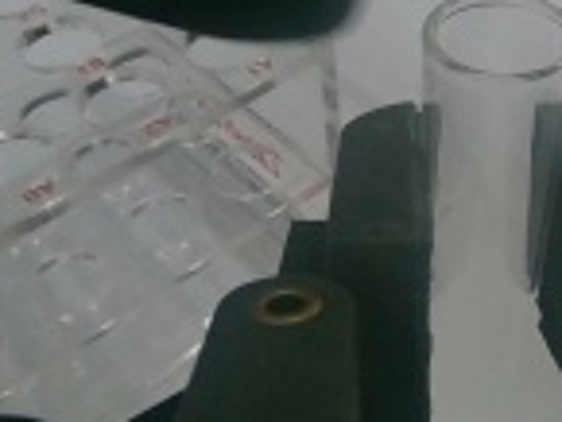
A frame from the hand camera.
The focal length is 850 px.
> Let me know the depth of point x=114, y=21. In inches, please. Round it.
Roughly 7 inches
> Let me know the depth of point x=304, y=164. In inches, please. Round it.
Roughly 8 inches
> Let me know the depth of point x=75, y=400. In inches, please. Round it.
Roughly 8 inches
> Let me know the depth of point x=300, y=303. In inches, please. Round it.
Roughly 3 inches
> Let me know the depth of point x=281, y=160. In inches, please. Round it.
Roughly 8 inches
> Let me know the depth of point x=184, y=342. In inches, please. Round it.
Roughly 8 inches
